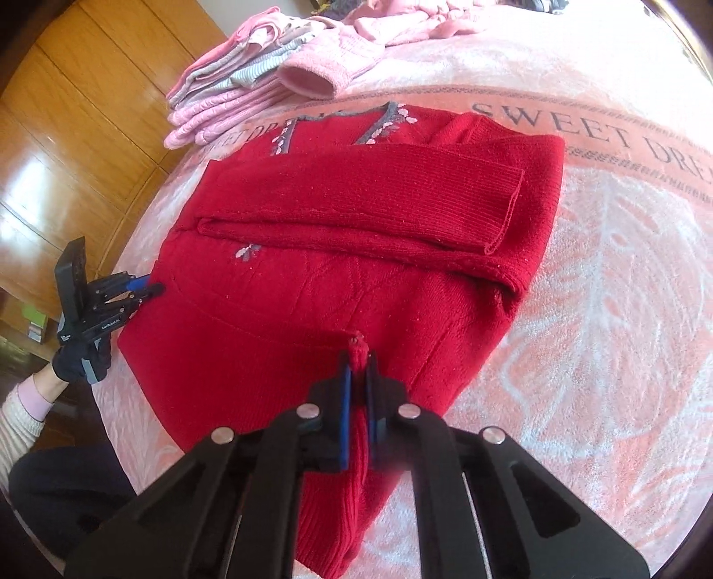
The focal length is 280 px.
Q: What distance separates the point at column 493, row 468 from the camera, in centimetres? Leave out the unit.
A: 5.4
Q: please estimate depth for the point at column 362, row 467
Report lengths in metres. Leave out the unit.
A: 0.125
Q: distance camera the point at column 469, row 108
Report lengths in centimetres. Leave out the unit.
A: 22.8
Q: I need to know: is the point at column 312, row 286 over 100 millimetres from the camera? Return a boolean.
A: True
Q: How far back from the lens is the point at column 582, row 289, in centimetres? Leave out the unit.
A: 12.6
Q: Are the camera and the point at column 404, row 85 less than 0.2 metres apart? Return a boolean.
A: False
